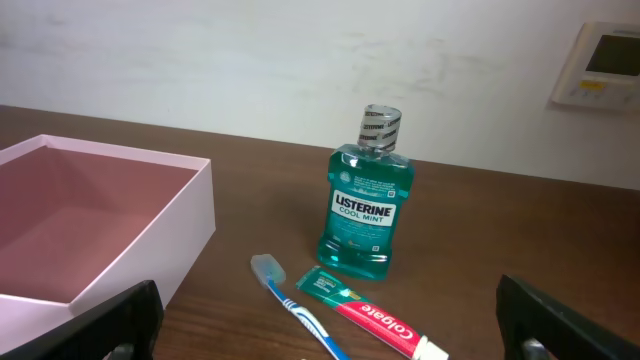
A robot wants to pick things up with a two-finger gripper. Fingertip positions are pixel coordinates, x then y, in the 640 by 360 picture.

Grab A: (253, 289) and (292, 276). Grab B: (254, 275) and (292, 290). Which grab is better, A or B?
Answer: A

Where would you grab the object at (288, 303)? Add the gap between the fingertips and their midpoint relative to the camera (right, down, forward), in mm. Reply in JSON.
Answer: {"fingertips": [[253, 293], [294, 274]], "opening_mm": 47, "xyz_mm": [-41, 103, 318]}

